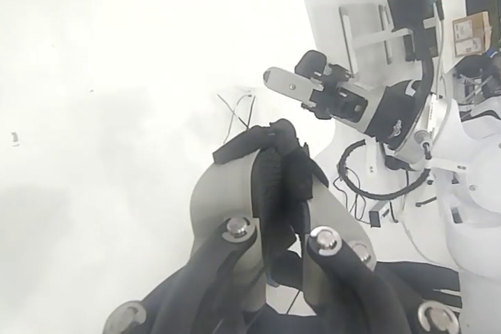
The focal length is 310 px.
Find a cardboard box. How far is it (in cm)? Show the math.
Location: (472, 33)
Endpoints: (466, 17), (476, 53)
Apparent span = √((476 - 466)² + (53 - 17)²) = 37 px
True span ≈ 23.5 cm
Depth = focal length · true span / apparent span = 310 · 23.5 / 37 = 196.9 cm
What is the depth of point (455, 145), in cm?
28.6
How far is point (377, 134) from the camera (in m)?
0.315
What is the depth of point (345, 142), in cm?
214.0
